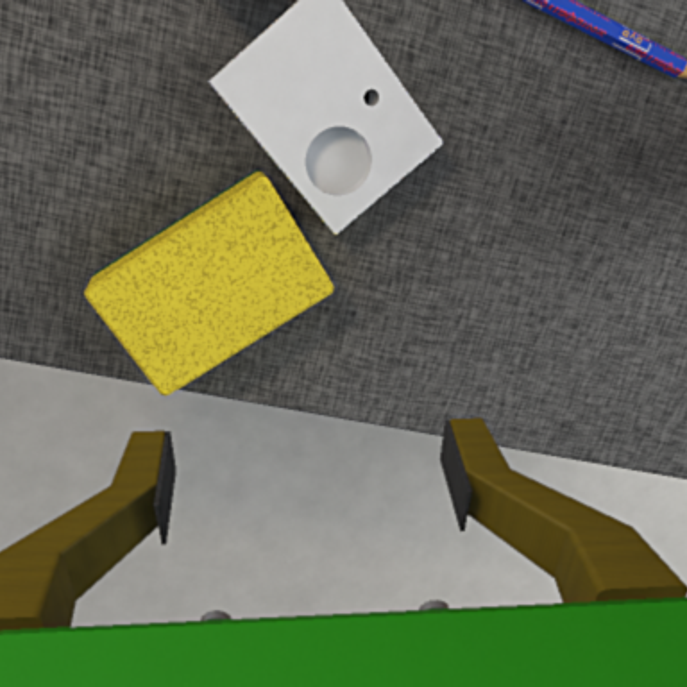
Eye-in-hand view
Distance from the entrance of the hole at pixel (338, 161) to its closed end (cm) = 1.0
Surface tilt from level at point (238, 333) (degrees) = 1
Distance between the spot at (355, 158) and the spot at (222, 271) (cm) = 8.9
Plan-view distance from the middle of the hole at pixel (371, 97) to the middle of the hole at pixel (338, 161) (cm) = 3.3
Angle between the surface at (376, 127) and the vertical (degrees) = 90
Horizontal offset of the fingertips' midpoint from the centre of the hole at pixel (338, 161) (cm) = 6.3
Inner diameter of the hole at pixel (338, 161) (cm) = 3.3
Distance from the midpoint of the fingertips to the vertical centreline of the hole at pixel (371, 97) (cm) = 9.5
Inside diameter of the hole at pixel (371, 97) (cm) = 0.8
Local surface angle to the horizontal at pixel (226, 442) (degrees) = 0
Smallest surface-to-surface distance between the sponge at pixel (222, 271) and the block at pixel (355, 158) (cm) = 0.8
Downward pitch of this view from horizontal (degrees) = 67
